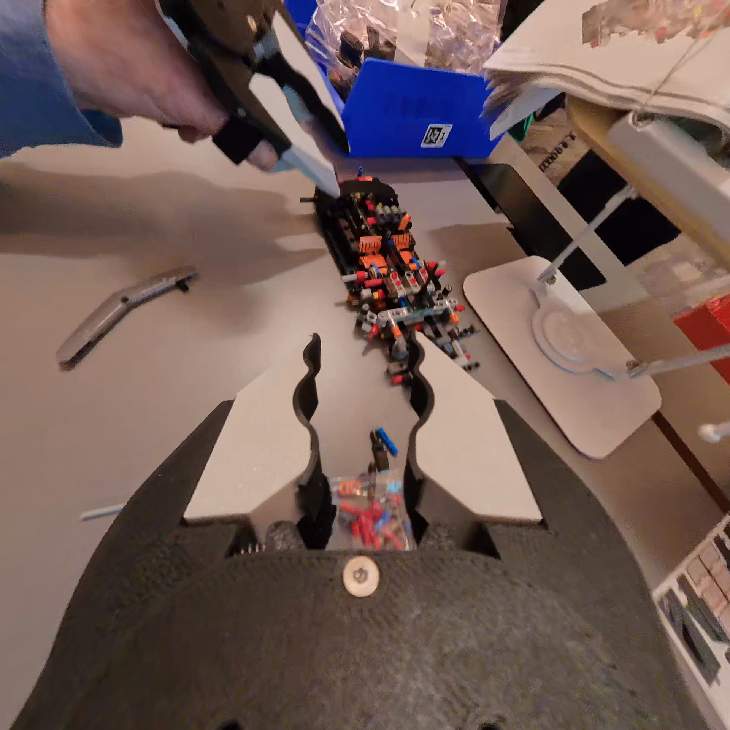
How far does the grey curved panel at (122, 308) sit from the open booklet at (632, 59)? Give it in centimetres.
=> ~39.3 centimetres
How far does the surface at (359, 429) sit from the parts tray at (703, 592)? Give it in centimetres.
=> ~32.1 centimetres
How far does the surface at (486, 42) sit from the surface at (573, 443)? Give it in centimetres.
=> ~52.2 centimetres
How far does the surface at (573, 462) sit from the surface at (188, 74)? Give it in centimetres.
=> ~42.2 centimetres
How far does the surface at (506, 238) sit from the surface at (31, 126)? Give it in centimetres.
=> ~46.0 centimetres
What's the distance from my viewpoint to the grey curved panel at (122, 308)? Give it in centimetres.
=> 22.7 centimetres, roughly.
